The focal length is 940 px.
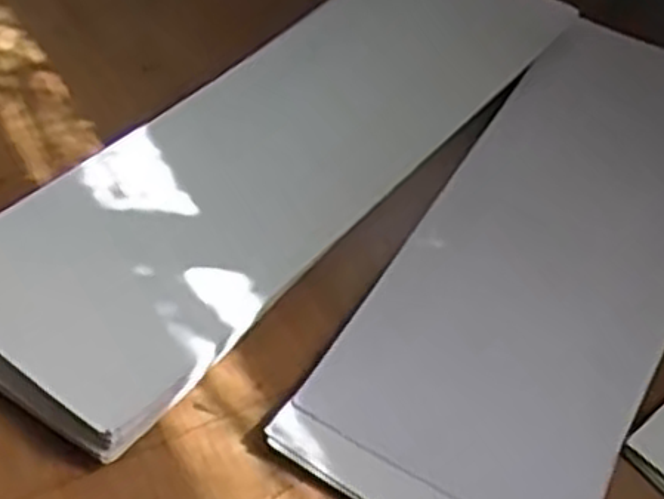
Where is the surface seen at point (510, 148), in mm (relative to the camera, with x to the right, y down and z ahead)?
(169, -96, 892)

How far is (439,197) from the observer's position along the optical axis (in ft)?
2.722

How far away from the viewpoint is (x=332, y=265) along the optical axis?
765 mm

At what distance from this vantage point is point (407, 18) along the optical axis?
0.986m

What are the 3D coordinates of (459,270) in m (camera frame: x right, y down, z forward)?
(0.104, 0.016, 0.779)

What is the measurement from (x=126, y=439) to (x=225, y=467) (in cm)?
7.1

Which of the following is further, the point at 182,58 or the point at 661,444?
the point at 182,58

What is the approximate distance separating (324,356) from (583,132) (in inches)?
15.30

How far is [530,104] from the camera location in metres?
0.944

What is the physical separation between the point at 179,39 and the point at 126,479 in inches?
24.65

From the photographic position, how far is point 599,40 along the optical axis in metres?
1.007

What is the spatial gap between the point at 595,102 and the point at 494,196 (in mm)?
190

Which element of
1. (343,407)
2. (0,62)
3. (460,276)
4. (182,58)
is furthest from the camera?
(182,58)

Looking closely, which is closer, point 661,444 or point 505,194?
point 661,444

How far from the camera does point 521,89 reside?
952 millimetres

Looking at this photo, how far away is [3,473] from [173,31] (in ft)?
2.094

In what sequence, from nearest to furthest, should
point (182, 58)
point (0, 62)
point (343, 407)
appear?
point (343, 407) → point (0, 62) → point (182, 58)

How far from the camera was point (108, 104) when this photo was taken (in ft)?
3.525

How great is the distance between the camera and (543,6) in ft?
3.356

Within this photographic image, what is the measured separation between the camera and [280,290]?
746 mm

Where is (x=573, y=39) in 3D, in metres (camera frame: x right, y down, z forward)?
(0.258, -0.225, 0.999)

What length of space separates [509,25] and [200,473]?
59.7 cm

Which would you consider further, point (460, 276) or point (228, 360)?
point (460, 276)
